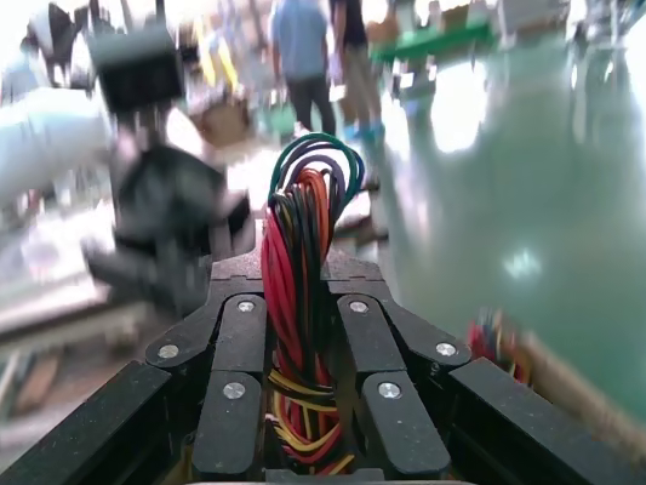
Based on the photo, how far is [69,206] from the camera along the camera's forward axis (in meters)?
1.676

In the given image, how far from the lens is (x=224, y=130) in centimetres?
134.1

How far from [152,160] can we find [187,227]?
0.164ft

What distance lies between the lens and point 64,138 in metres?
0.516

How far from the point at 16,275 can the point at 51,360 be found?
0.457 metres

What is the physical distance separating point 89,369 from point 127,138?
144.4 cm

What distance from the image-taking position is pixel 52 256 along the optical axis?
1.358 m

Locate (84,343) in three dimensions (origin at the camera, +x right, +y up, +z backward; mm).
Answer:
(-793, -338, -1676)

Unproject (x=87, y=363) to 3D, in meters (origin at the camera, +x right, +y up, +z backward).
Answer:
(-0.733, -0.378, -1.574)

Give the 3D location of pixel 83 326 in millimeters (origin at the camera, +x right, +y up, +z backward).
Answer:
(-509, -180, -1070)

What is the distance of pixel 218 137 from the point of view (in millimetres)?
1345

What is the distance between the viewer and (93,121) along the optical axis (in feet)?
1.695

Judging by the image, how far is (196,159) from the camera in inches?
11.98

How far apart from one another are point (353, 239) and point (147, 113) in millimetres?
851

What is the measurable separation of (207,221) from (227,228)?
0.040 feet

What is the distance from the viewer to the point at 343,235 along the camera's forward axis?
3.707 ft

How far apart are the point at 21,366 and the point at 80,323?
739 millimetres

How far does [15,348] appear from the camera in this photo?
1046 mm
